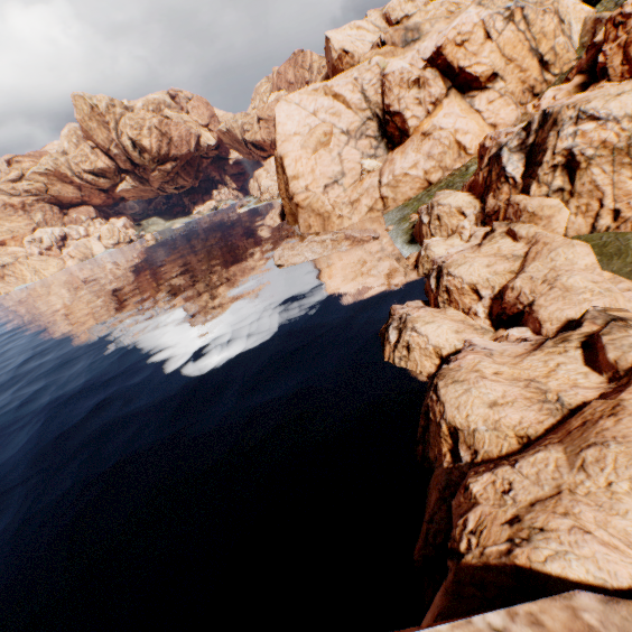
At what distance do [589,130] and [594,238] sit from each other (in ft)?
20.8

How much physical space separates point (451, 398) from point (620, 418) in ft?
14.8

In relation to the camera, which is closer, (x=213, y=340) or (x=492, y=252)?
(x=492, y=252)

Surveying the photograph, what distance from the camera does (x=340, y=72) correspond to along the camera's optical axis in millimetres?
67513

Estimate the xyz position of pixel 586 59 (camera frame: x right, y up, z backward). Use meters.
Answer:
(33.66, 31.71, -45.32)

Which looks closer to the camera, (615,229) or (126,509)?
(126,509)

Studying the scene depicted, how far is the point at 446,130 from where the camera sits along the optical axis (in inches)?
1962

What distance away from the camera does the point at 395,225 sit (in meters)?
44.5

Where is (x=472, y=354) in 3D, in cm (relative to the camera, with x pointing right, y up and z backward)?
(587, -147, -1328)

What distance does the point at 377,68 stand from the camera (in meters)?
58.2

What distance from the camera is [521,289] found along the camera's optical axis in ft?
56.9

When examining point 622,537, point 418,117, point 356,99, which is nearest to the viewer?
point 622,537

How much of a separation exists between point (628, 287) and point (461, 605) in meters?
16.5

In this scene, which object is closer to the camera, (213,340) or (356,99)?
(213,340)

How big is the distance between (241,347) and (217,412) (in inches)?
302

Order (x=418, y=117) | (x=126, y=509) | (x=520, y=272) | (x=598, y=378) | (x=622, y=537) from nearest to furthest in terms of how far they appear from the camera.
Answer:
(x=622, y=537), (x=598, y=378), (x=126, y=509), (x=520, y=272), (x=418, y=117)

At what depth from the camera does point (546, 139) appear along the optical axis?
23.6 metres

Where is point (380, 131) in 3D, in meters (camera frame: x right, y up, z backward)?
(10.64, 30.19, -60.18)

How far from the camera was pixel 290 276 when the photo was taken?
40.9m

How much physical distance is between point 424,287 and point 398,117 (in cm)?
3884

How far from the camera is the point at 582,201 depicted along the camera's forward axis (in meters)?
21.7

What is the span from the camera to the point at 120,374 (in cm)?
3129

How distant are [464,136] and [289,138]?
26549 millimetres
